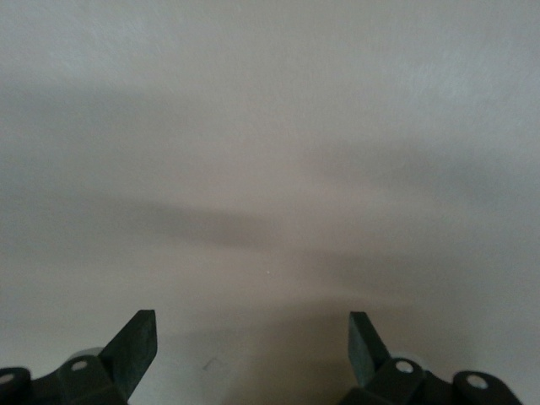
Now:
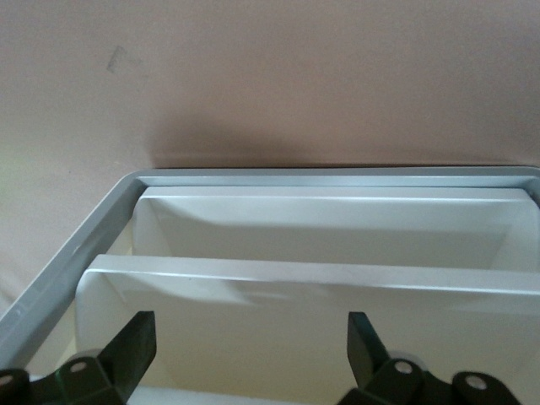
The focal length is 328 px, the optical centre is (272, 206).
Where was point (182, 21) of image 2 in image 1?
[255, 344]
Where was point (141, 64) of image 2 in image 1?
[226, 365]
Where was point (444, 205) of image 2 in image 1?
out of view
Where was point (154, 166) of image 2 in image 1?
out of view
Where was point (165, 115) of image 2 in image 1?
[237, 389]
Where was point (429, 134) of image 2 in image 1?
hidden
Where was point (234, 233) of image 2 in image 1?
out of view
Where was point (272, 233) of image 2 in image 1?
out of view
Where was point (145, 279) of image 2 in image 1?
out of view
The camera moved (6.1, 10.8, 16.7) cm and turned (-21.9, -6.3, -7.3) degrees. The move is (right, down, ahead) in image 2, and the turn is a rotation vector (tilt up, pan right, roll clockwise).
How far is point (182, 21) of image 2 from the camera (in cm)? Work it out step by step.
In image 1: (255, 344)
Lens distortion: small
Without the rotation = (255, 344) rotated by (21.9, 6.3, 7.3) degrees = (283, 211)
Shift in y = 211 - 21 = 190 px
Pixels from centre = 211 - 206 = 5 px
Depth = (focal length * move down - pixels from centre * move ahead) / shift = (328 * 10.8 - 5 * 16.7) / 190 = (3542.4 - 83.5) / 190 = 3458.9 / 190 = 18.2 cm
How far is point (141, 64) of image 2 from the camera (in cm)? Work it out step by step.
In image 1: (226, 365)
Lens distortion: small
Without the rotation = (226, 365) rotated by (21.9, 6.3, 7.3) degrees = (255, 224)
Shift in y = 224 - 64 = 160 px
Pixels from centre = 224 - 206 = 18 px
Depth = (focal length * move down - pixels from centre * move ahead) / shift = (328 * 10.8 - 18 * 16.7) / 160 = (3542.4 - 300.6) / 160 = 3241.8 / 160 = 20.3 cm
